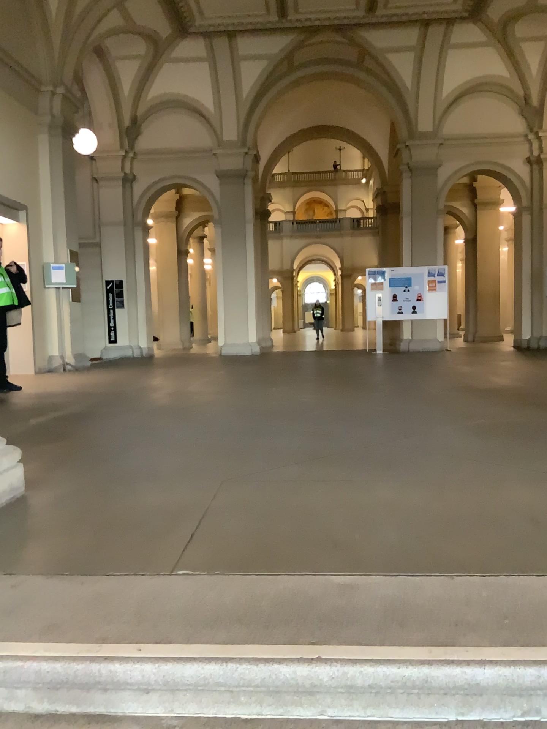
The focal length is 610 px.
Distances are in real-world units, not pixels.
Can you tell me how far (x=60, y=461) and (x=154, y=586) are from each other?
172 cm

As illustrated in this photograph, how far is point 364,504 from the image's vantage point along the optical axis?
7.70 feet

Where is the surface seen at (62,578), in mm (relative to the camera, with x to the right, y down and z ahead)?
(-588, 622, 1704)

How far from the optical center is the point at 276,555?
1.84 meters

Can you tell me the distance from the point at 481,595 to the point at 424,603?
0.52ft

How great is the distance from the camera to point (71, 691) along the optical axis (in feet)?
4.48

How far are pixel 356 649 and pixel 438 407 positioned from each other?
3.42m

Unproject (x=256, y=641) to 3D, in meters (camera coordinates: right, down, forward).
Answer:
(-0.04, 0.63, 1.36)

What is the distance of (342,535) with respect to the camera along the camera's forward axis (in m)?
2.01

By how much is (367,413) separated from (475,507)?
2156mm

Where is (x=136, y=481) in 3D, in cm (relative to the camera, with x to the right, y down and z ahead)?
(-61, 56, 275)

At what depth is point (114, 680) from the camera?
1.34 m

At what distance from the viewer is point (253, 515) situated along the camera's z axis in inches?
88.1

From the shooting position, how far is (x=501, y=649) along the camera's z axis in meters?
1.31

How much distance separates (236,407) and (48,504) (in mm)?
2482

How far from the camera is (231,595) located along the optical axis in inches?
62.2

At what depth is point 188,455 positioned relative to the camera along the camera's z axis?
10.7 feet
